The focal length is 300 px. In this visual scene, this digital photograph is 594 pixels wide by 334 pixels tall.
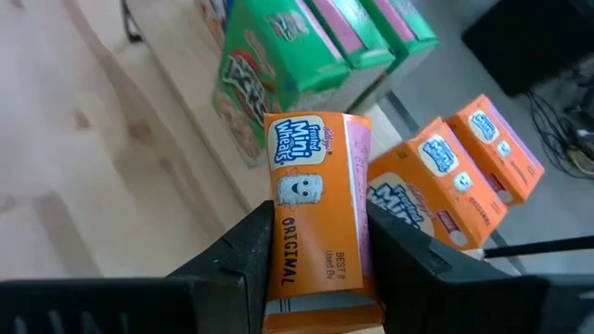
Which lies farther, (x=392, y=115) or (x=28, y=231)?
(x=392, y=115)

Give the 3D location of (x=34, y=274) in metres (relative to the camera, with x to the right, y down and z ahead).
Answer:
(-0.192, 0.079, 0.223)

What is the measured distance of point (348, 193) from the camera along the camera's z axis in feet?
0.29

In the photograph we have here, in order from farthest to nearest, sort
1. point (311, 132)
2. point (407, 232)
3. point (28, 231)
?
1. point (28, 231)
2. point (311, 132)
3. point (407, 232)

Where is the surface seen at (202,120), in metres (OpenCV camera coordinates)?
(-0.081, -0.042, 0.269)

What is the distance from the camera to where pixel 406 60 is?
221 mm

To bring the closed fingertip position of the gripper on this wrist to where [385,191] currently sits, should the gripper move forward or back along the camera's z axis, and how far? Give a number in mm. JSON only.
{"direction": "forward", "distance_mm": 93}

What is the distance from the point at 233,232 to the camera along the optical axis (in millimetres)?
79

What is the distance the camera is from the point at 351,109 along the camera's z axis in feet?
0.90

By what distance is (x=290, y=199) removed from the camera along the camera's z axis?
9.0 cm

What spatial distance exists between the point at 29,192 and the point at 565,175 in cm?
274.3

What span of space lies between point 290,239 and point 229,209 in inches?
8.57

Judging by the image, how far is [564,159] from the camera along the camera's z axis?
2.12 metres

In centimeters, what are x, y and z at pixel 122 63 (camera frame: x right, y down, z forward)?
(-17.6, -10.6, 30.9)

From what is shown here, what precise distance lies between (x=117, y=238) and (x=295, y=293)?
0.23 metres

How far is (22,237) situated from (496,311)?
0.985 ft

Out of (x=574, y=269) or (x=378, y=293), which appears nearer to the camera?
(x=378, y=293)

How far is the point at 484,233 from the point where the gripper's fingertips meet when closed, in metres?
0.11

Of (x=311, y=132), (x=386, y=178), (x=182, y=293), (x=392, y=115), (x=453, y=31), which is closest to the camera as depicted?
(x=182, y=293)

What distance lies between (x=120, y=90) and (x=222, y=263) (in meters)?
0.30

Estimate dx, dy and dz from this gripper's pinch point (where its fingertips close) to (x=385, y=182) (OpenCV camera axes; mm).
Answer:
(50, -8, 91)

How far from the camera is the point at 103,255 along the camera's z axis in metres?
0.24

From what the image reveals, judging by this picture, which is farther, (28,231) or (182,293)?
(28,231)

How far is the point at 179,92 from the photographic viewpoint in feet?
0.90

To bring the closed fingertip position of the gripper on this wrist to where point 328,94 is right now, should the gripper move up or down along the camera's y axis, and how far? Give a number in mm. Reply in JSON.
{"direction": "up", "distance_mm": 66}

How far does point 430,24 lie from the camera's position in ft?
7.05

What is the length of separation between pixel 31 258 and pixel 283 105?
0.22 metres
